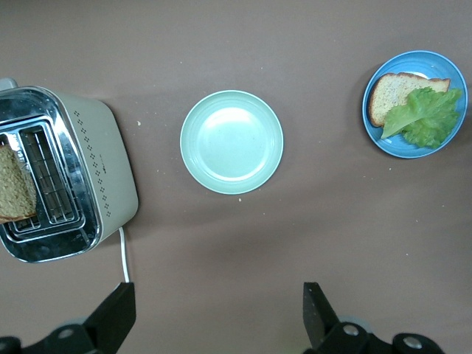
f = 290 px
How about the blue plate at (426, 64), does it exceed 85 mm across? Reply YES or NO. YES
Given the slice at (391, 91) and the toaster, return the one farther from the camera. The slice
